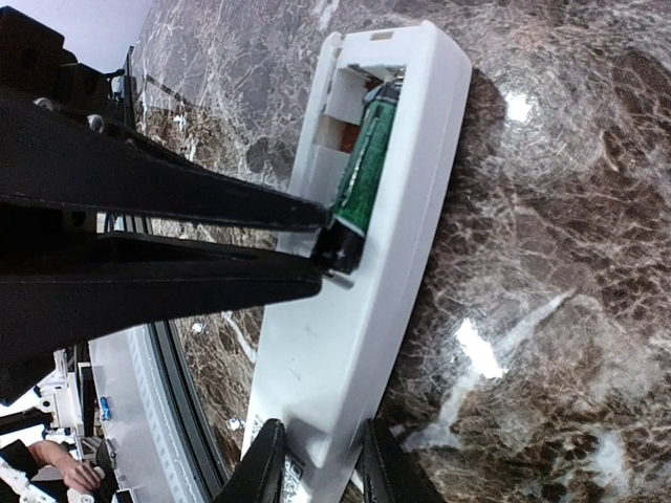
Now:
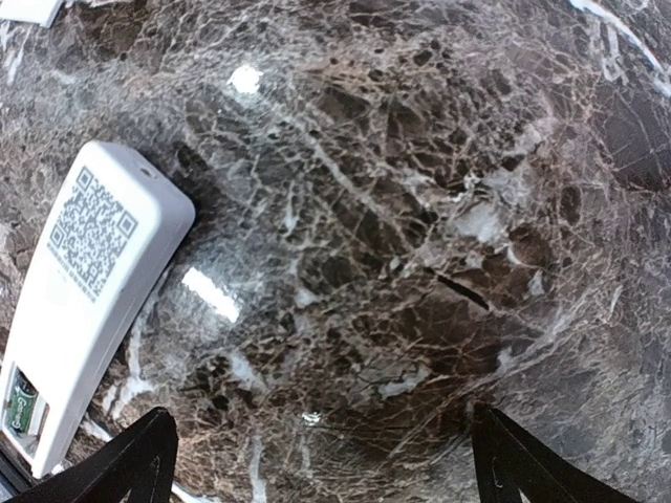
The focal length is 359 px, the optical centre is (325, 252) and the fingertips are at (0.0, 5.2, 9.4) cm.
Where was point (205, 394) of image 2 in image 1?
[539, 477]
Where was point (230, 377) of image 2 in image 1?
[587, 465]
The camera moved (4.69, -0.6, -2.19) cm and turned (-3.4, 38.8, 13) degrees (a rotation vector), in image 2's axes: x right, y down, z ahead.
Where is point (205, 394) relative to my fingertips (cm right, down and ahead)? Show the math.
Same point in image 1: (539, 477)
Lens distortion: too large to triangulate
Estimated depth ~ 10.5 cm
Right of the camera ~ -3.8 cm
Down from the camera ~ 4.6 cm
From the fingertips = (right, down, depth) - fingertips = (-3.8, 4.6, 10.5) - (0.0, 5.2, 9.4) = (-3.8, -0.6, 1.1) cm
Would closing now pinch that exact spot? maybe
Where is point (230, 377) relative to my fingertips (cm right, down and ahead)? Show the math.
Same point in image 1: (587, 465)
Lens distortion: too large to triangulate
Estimated depth ~ 10.3 cm
Right of the camera ~ -2.9 cm
Down from the camera ~ 3.8 cm
From the fingertips = (right, down, depth) - fingertips = (-2.9, 3.8, 10.3) - (0.0, 5.2, 9.4) = (-2.9, -1.4, 0.9) cm
Would closing now pinch that exact spot? maybe
